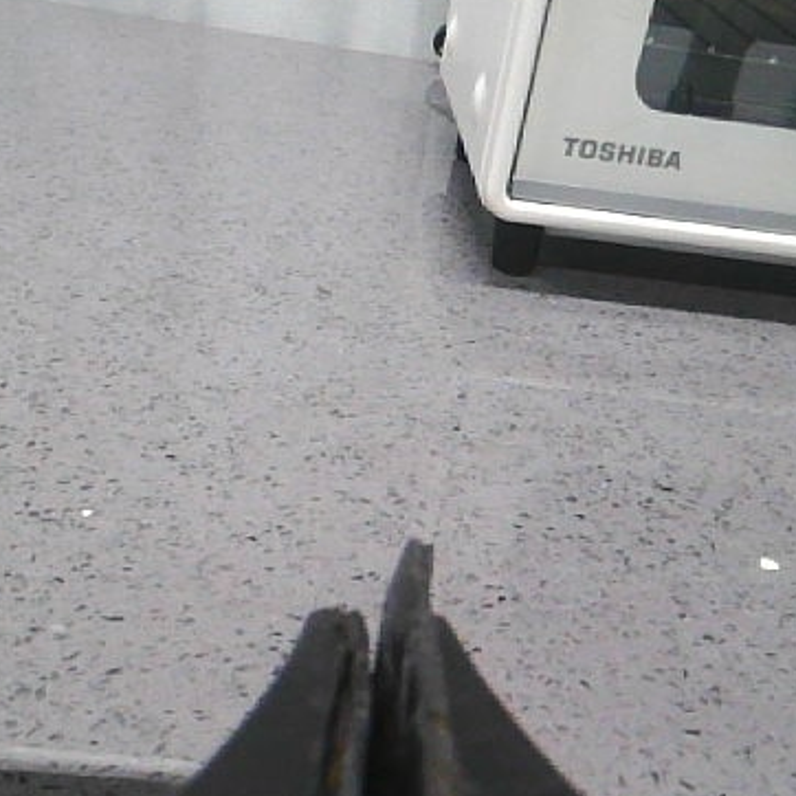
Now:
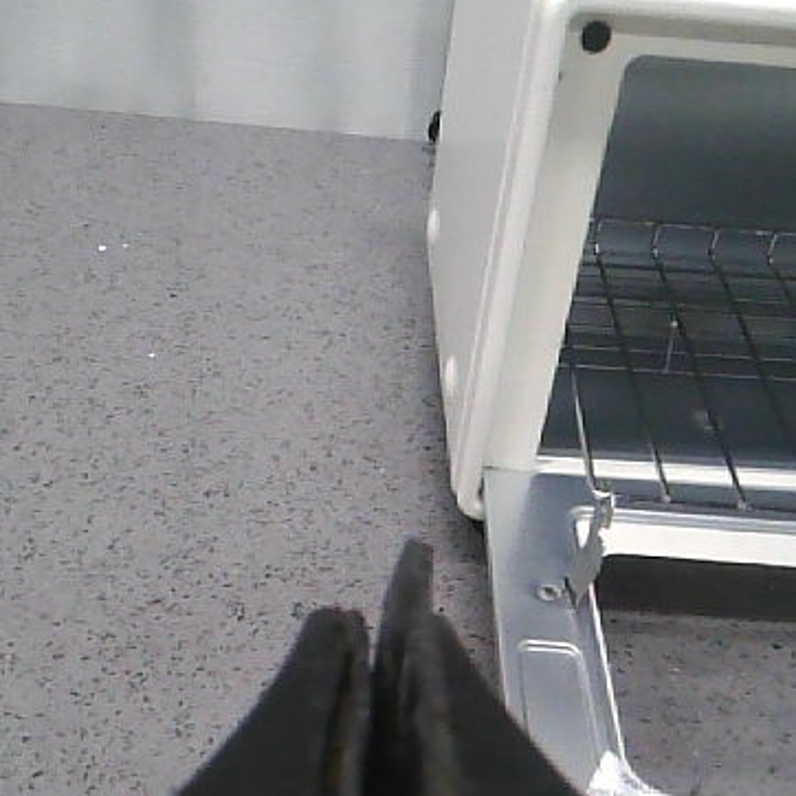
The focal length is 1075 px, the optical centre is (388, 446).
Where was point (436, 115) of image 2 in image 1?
[440, 32]
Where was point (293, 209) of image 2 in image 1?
[303, 84]
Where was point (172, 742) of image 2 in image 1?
[198, 365]
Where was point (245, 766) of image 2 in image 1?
on the gripper
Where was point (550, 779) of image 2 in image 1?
on the gripper
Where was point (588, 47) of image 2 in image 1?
out of view
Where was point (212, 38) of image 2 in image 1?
out of view
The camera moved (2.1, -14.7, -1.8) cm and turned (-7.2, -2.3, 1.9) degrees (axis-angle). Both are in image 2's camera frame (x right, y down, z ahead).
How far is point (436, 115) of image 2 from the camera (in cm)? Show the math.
Same point in image 1: (440, 32)
Lens distortion: small
Corrected for the turn = (440, 32) rotated by (7.2, 2.3, -1.9) degrees = (471, -136)
Parallax in y = -136 - 115 = -251 px
Pixels from centre = -136 - 446 = -582 px
Depth = (focal length × move down - pixels from centre × move ahead) / parallax = (1075 × (-14.7) - (-582) × (-1.8)) / (-251) = (-15802.5 - 1047.6) / (-251) = -16850.1 / (-251) = 67.1 cm
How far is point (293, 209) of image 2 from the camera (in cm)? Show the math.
Same point in image 1: (303, 84)
Lens distortion: small
Corrected for the turn = (303, 84) rotated by (7.2, 2.3, -1.9) degrees = (328, -70)
Parallax in y = -70 - 209 = -279 px
Pixels from centre = -70 - 446 = -516 px
Depth = (focal length × move down - pixels from centre × move ahead) / parallax = (1075 × (-14.7) - (-516) × (-1.8)) / (-279) = (-15802.5 - 928.8) / (-279) = -16731.3 / (-279) = 60.0 cm
